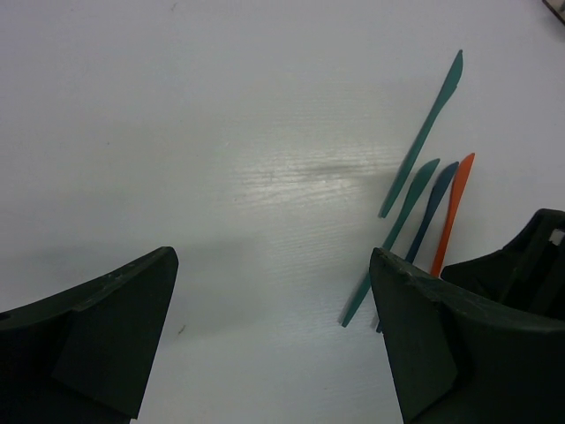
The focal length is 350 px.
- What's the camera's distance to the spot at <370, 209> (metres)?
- Looks like 0.325 m.
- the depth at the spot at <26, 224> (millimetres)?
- I'd estimate 260 mm.
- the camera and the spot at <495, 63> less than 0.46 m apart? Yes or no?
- Yes
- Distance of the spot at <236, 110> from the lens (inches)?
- Somewhere near 11.5 in.
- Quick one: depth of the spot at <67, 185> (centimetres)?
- 26.5 cm or so.
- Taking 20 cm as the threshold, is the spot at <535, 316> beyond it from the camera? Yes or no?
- No
